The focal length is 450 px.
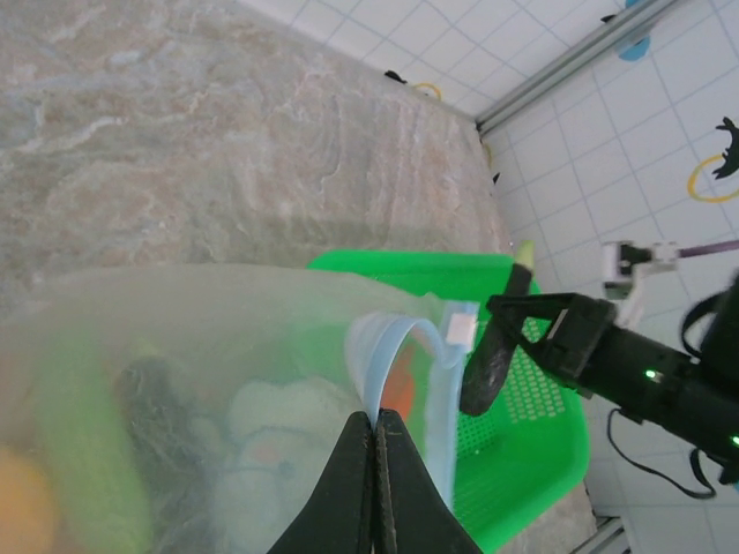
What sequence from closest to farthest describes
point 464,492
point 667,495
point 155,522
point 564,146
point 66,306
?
point 155,522 < point 66,306 < point 464,492 < point 667,495 < point 564,146

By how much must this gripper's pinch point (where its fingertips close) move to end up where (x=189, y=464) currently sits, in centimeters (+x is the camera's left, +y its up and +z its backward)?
(11.2, -8.2, -18.4)

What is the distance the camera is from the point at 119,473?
0.27 metres

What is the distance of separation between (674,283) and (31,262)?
774mm

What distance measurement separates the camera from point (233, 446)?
27.7 cm

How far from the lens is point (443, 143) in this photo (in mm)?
748

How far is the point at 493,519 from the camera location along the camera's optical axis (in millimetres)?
397

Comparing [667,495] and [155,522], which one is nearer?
[155,522]

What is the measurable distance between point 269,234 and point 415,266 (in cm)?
14.9

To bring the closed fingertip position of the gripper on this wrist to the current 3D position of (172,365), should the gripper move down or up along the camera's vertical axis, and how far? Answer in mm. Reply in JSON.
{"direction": "down", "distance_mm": 22}

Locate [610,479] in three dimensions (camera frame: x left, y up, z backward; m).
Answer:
(-0.384, -0.317, -0.710)

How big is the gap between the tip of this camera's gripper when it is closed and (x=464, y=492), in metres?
0.41

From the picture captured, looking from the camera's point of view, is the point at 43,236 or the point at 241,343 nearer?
the point at 241,343

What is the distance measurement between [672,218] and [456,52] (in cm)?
42.1

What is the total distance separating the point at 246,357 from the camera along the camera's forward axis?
28.0cm

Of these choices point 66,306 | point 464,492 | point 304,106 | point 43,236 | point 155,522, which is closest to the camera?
point 155,522

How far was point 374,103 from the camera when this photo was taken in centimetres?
65.7

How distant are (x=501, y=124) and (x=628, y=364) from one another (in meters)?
0.67

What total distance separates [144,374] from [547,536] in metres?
0.54

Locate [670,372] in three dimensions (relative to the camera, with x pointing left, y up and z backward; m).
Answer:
(-0.209, -0.064, -0.310)

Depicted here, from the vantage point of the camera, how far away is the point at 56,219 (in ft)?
1.09

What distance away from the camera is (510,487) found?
18.05 inches

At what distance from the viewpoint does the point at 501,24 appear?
0.69 metres

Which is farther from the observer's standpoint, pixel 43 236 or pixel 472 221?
pixel 472 221

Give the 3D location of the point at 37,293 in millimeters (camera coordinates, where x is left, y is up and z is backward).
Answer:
(227, -10, -307)

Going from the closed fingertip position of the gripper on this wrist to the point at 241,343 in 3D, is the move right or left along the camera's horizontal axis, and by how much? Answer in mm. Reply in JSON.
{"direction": "left", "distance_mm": 80}

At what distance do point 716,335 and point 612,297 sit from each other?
0.284 ft
